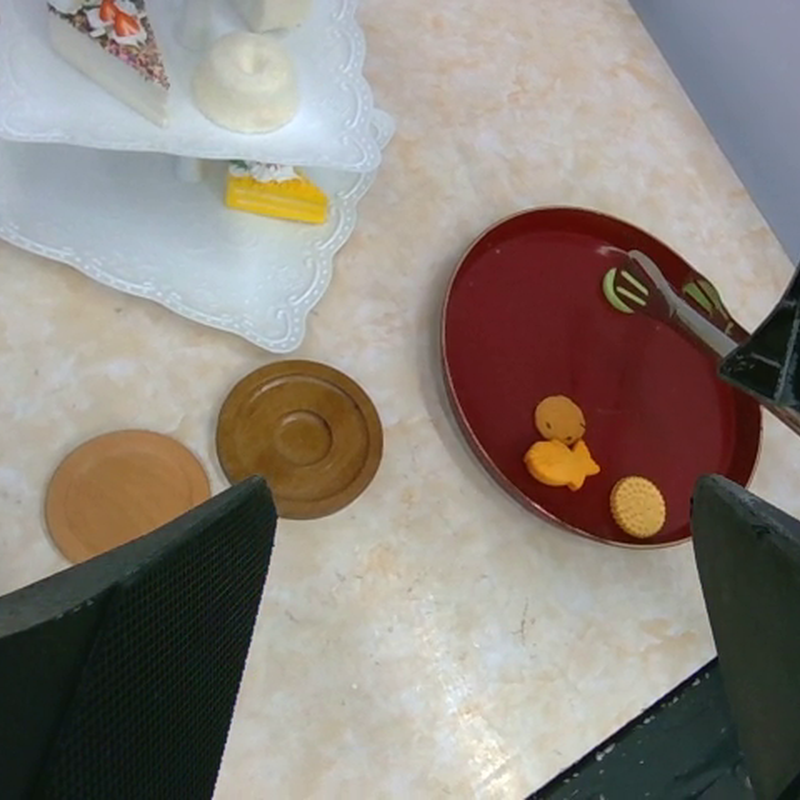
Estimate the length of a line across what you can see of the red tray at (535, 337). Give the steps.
Physical size: about 30.0 cm
Edges: (512, 216), (671, 543)
Size in the image = sqrt((671 - 512)^2 + (543 - 216)^2) = 364 px
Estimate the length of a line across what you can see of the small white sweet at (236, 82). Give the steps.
Physical size: about 5.5 cm
Edges: (194, 82), (295, 82)
Size in the image = 295 - 194 = 101 px
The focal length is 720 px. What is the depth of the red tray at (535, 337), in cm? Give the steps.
Depth = focal length * physical size / size in the image = 720 * 30.0 / 364 = 59.3 cm
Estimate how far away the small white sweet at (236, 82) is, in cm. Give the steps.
Depth = focal length * physical size / size in the image = 720 * 5.5 / 101 = 39.2 cm
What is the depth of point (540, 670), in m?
0.495
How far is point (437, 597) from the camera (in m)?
0.485
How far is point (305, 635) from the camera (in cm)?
44.3
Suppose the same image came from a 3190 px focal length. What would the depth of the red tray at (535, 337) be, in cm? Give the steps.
Depth = focal length * physical size / size in the image = 3190 * 30.0 / 364 = 262.9 cm
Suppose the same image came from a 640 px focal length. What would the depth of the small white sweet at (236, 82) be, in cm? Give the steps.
Depth = focal length * physical size / size in the image = 640 * 5.5 / 101 = 34.9 cm
